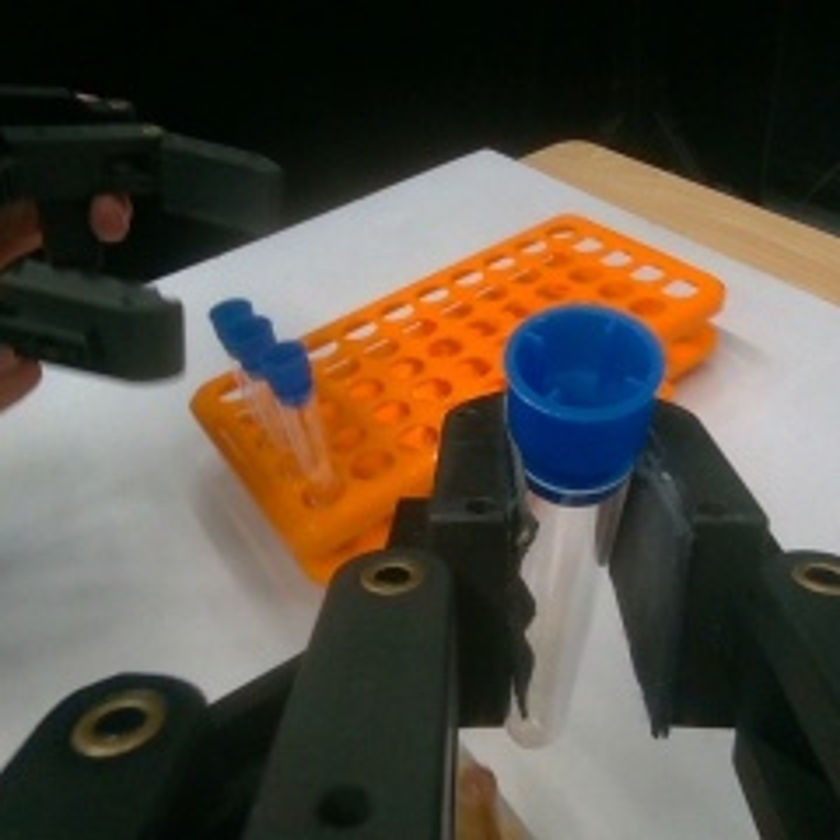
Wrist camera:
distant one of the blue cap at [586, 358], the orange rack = orange rack
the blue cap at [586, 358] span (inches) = 0.8
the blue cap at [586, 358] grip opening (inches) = 0.5
